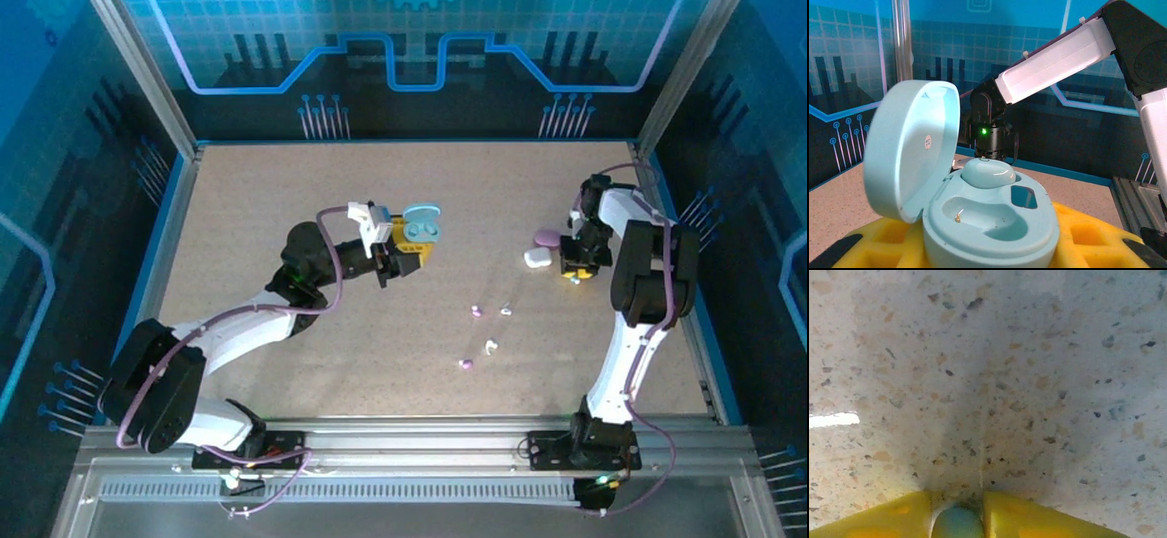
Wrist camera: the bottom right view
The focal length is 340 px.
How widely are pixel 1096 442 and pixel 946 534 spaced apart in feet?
0.14

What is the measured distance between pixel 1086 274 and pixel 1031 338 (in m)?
0.01

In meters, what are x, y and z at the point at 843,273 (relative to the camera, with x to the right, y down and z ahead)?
(-0.027, -0.024, 0.059)

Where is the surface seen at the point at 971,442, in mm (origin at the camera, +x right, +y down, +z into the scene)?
(-4, 9, 82)

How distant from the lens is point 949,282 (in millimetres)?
62

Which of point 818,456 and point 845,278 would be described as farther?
point 818,456

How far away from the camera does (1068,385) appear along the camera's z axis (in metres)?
0.07

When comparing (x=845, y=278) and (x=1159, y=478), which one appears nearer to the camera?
(x=845, y=278)

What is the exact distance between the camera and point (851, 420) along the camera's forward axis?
77 mm

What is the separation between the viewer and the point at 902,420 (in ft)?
0.26

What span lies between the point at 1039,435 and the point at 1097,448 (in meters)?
0.01

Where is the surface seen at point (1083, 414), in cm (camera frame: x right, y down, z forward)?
(2.2, 0.2, 8.0)

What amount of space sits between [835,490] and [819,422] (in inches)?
0.88

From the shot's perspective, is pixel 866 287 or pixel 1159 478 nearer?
pixel 866 287

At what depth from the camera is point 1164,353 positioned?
0.07 m

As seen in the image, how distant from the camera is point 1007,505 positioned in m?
0.08

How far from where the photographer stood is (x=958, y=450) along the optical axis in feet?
0.27

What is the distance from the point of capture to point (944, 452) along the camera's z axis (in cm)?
8.4

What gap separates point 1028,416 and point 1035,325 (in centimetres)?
2.2

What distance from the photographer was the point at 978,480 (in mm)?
89

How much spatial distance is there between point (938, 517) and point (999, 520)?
22 millimetres
